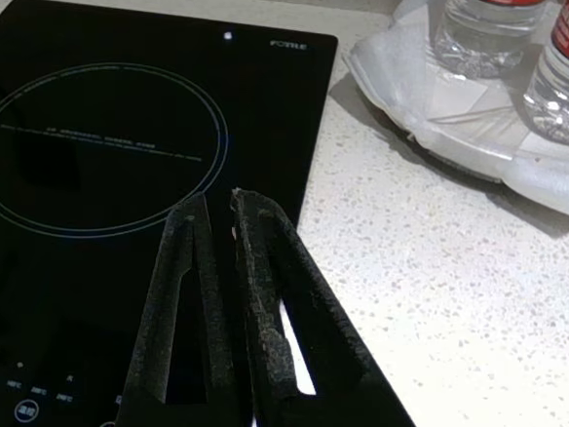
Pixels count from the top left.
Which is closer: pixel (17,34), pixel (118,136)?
pixel (118,136)
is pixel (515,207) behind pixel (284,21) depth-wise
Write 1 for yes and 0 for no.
0
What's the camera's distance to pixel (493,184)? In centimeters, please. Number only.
46.1
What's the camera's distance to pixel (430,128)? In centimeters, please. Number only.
43.7
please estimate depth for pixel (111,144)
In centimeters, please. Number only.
44.6
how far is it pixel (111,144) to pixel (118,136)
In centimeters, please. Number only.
1.0
